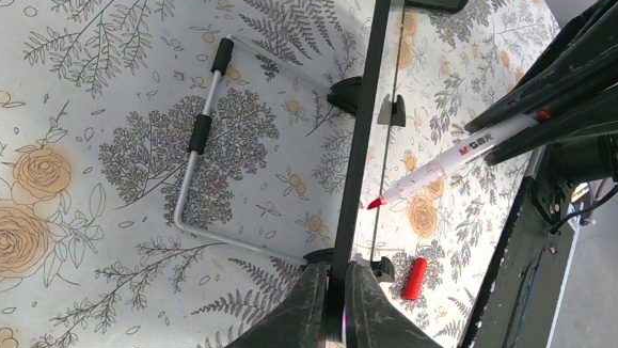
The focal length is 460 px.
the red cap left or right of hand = right
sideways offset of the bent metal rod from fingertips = left: 10.4cm
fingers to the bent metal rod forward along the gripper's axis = 12.5cm
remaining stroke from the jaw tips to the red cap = 14.3cm
